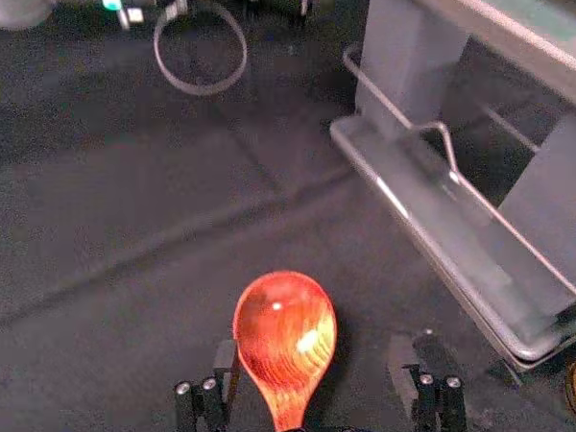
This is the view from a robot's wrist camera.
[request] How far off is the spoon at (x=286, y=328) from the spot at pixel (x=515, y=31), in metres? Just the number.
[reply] 0.195
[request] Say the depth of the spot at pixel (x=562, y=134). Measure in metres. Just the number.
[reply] 0.164
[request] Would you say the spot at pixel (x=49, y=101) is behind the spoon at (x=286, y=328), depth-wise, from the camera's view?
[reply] yes
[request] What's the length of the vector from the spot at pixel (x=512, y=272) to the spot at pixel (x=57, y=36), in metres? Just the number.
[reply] 0.571
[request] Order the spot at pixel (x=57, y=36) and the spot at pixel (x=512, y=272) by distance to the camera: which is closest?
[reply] spot at pixel (x=512, y=272)
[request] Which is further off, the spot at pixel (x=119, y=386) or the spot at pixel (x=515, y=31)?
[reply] spot at pixel (x=119, y=386)
